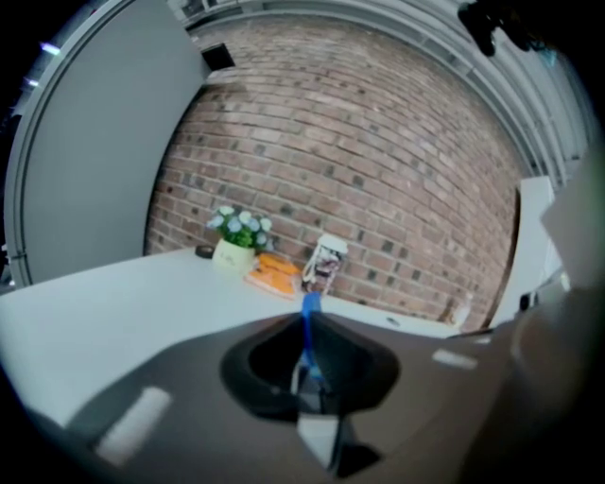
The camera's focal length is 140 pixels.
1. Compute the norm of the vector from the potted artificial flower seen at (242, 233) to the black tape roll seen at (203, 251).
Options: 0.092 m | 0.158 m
0.158 m
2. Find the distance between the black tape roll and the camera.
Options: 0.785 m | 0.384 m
0.384 m
